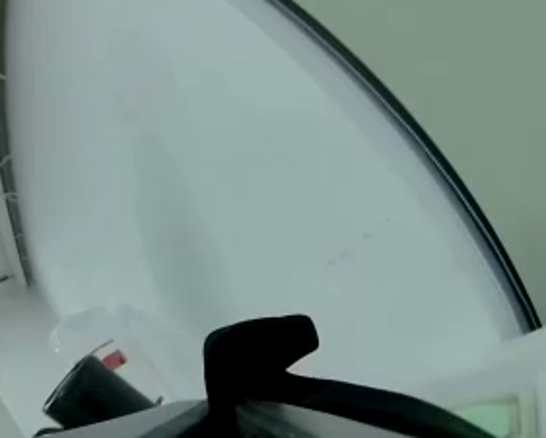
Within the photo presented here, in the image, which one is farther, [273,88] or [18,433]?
[18,433]

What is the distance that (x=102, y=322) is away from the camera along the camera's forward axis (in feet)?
3.07

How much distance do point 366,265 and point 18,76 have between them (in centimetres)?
164.7

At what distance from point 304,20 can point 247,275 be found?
0.45m

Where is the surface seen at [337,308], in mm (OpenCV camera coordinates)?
(97, 131, 423)

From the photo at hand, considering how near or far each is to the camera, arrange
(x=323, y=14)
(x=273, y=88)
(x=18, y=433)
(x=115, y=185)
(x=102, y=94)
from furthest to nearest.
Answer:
(x=18, y=433)
(x=115, y=185)
(x=102, y=94)
(x=323, y=14)
(x=273, y=88)

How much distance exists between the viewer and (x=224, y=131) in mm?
442

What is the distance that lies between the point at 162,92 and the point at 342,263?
1.403 ft

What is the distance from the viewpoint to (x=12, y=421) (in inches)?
83.98

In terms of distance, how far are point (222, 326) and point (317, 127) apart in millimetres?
470

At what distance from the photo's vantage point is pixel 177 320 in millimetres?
743

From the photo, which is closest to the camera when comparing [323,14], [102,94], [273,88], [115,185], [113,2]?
[273,88]

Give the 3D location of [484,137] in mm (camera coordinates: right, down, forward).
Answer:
(287, -113, 357)

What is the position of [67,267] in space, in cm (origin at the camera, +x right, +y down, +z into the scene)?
(-116.4, 26.2, 139.5)

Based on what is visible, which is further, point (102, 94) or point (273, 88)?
point (102, 94)

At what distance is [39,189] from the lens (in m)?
1.27

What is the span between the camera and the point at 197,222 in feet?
1.83

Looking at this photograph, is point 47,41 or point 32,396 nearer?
point 47,41

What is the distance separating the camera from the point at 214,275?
57.8 centimetres

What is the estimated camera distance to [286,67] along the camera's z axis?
347mm

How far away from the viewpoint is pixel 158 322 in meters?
0.82

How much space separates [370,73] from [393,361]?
415 millimetres

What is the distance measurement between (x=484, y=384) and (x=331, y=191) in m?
0.29
